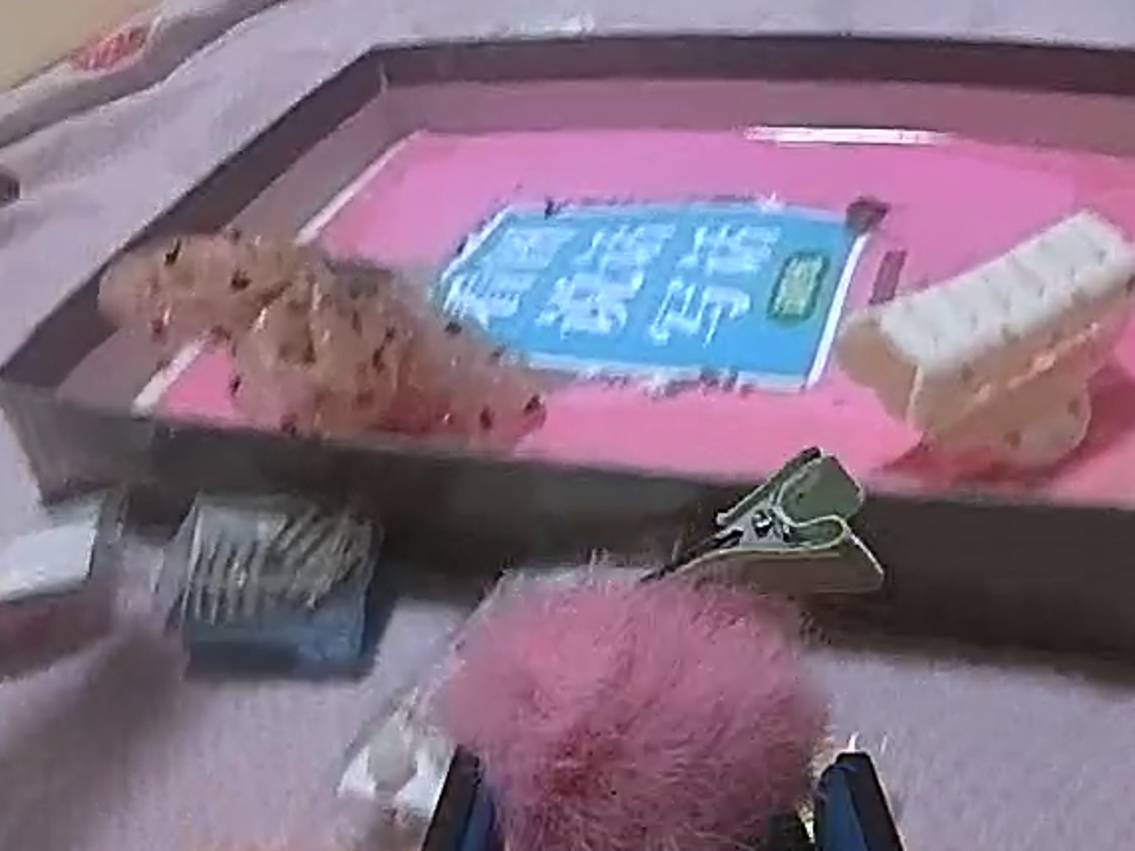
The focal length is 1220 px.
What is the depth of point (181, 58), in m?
0.573
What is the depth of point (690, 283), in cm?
34.0
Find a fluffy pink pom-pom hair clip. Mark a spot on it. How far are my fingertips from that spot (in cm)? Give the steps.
Where the fingertips would meet: pixel (672, 823), depth ≈ 12.9 cm
Fluffy pink pom-pom hair clip: pixel (645, 728), depth ≈ 11.2 cm
Forward = object depth - fingertip depth = 11.2 - 12.9 = -1.7 cm
Right of the fingertips ≈ -0.3 cm
Down from the fingertips ≈ -1.4 cm
Straight-line distance = √(forward² + right² + down²) = √((-1.7)² + (-0.3)² + (-1.4)²) = 2.2 cm
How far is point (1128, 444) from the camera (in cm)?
26.7
